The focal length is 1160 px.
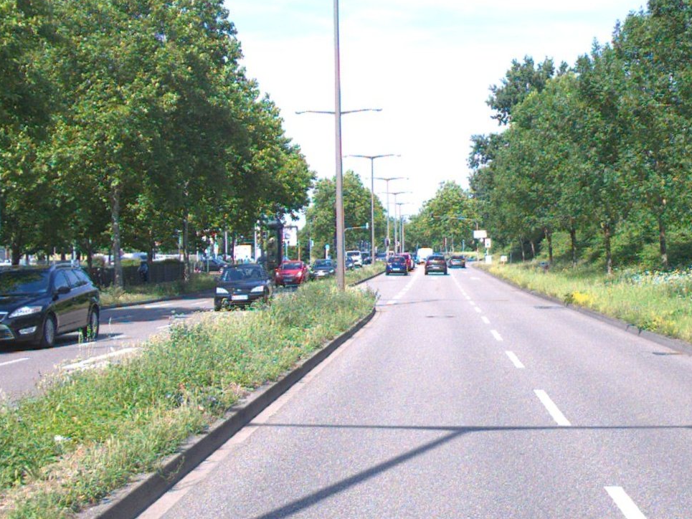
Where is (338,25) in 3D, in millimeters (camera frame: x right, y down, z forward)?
(-242, -6972, 36410)

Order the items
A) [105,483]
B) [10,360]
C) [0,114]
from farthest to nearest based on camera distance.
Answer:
[0,114]
[10,360]
[105,483]

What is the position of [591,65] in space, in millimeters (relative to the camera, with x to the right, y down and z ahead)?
(9108, -6895, 42399)

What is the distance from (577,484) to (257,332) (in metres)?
9.24

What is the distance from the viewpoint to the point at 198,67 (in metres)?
51.6

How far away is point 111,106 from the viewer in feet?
168

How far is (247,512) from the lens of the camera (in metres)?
7.23

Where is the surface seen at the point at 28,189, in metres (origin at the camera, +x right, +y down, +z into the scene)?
(-13.30, -2.81, 50.41)

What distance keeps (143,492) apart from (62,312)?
1656 cm

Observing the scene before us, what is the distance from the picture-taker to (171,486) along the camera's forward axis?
7.85m

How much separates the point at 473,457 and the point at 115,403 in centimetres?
315

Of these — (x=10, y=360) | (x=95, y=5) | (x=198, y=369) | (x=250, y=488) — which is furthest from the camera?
(x=95, y=5)

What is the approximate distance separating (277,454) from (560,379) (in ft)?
22.2

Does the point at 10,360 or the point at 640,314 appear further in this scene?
the point at 640,314

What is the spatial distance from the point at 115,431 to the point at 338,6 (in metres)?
28.9

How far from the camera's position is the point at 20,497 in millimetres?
6771

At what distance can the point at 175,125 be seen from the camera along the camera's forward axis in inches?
2174

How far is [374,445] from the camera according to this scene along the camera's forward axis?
384 inches

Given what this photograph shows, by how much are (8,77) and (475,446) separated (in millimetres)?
22838

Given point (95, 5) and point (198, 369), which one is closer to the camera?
point (198, 369)

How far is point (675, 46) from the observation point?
1111 inches

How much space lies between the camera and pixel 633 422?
11.0 meters

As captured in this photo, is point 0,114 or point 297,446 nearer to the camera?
point 297,446
